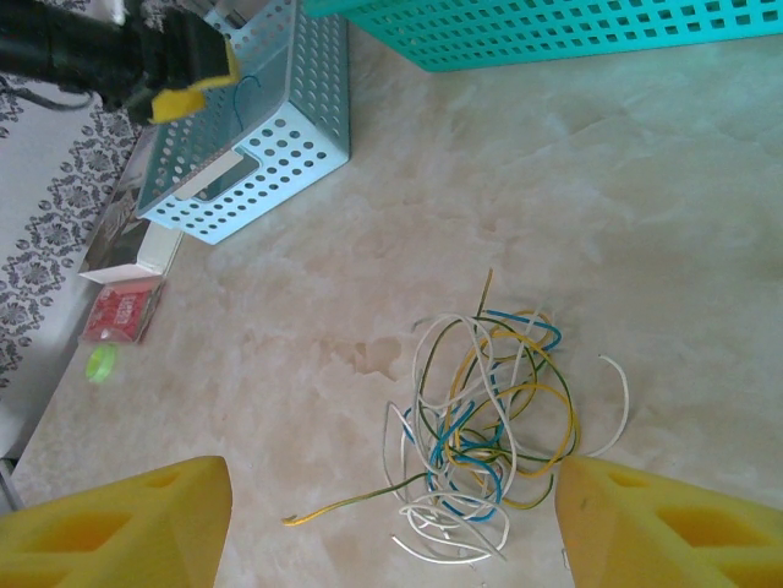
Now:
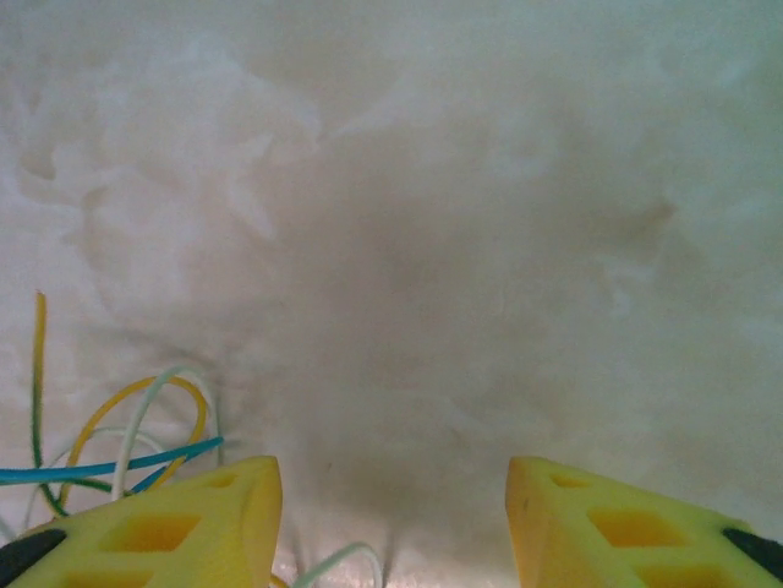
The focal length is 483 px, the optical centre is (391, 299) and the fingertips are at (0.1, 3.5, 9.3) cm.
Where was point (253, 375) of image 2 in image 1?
[576, 321]
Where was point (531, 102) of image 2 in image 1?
[747, 214]
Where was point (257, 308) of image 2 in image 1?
[584, 292]
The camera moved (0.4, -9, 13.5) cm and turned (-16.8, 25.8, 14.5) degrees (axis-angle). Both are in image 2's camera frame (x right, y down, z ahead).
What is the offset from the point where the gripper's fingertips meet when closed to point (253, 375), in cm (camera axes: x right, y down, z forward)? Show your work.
Same point in image 1: (576, 321)
Lens distortion: small
With the camera's turn undone = (576, 321) rotated by (16.8, -25.8, -14.5) degrees = (335, 160)
Shift in y = 160 - 375 = -215 px
Pixels from centre = 160 - 299 = -139 px
Depth = (focal length * move down - pixels from centre * move ahead) / shift = (483 * (-9) - (-139) * 13.5) / (-215) = (-4347 - (-1876.5)) / (-215) = -2470.5 / (-215) = 11.5 cm
Right of the camera = (x - centre x) * depth / focal length = (253 - 391) * 11.5 / 483 = -3.3 cm
Down from the camera = (y - centre y) * depth / focal length = (375 - 299) * 11.5 / 483 = 1.8 cm
Offset = (right, down, depth) - fingertips = (-3.3, 1.8, 11.5) - (0.1, 3.5, 9.3) = (-3.4, -1.7, 2.2) cm
Would the fingertips close on that exact spot? no
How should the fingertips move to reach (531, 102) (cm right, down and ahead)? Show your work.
Same point in image 1: (747, 214)
Lens distortion: too large to triangulate
Depth by eye ≈ 10.0 cm
Right of the camera = (x - centre x) * depth / focal length = (531 - 391) * 10.0 / 483 = 2.9 cm
Down from the camera = (y - centre y) * depth / focal length = (102 - 299) * 10.0 / 483 = -4.1 cm
Offset = (right, down, depth) - fingertips = (2.9, -4.1, 10.0) - (0.1, 3.5, 9.3) = (2.8, -7.6, 0.7) cm
Would the fingertips close on that exact spot? no
